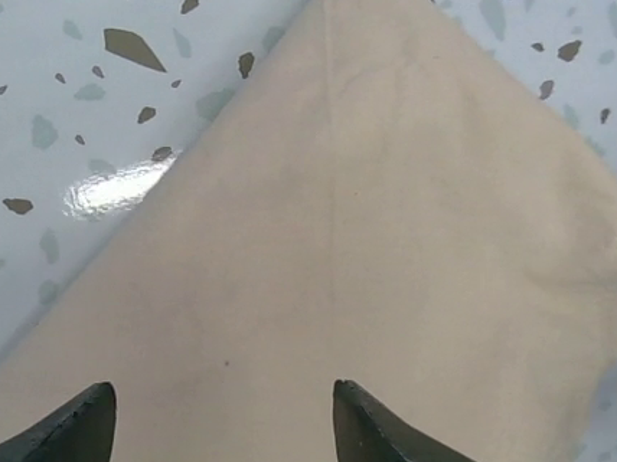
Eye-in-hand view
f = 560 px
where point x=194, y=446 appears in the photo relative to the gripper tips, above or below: below
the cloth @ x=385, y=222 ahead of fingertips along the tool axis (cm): 10
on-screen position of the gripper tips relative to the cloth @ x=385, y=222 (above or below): below
